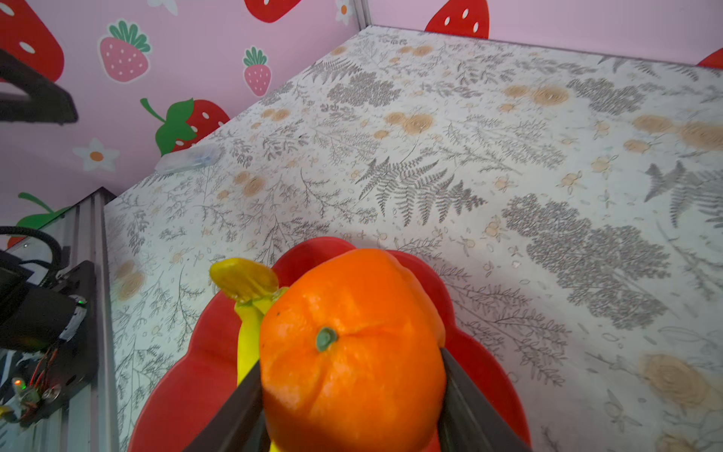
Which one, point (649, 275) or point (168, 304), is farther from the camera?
point (168, 304)

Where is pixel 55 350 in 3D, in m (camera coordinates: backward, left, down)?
(-0.291, 0.346, 0.142)

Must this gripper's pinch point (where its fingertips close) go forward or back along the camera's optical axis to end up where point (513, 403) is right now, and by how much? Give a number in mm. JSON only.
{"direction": "forward", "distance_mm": 43}

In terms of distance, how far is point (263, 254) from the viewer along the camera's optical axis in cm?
31.5

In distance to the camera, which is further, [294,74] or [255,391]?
[294,74]

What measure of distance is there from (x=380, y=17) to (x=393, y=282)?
76.9cm

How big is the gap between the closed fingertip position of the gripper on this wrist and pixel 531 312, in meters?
0.181

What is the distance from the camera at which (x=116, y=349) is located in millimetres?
291

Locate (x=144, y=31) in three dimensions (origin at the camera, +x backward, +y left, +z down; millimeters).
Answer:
(-461, 388, -318)

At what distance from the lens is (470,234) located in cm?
25.7

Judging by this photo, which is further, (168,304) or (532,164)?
(168,304)

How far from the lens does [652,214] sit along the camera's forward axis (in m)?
0.223

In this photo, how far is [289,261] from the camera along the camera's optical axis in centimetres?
23.6

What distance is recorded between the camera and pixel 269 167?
16.43 inches

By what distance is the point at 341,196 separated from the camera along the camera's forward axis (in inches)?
13.18

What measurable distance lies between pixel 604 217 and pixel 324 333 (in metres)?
0.286

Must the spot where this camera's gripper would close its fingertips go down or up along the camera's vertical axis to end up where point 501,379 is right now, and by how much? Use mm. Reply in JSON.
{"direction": "down", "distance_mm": 36}

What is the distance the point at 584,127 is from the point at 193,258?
0.511 meters

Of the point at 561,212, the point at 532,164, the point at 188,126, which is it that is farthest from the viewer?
the point at 188,126

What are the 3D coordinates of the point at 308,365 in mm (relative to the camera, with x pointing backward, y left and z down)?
(-73, 14, 39)

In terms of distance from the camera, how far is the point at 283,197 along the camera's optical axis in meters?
0.365

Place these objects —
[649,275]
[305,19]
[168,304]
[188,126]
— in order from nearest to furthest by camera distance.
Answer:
1. [649,275]
2. [168,304]
3. [188,126]
4. [305,19]

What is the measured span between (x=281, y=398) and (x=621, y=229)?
11.72 inches

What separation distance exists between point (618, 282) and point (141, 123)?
75.6cm

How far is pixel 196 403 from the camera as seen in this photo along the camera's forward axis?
8.05 inches

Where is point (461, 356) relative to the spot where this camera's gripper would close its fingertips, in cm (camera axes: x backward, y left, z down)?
(-6.7, -6.7, 3.2)

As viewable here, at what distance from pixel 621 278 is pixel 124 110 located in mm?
763
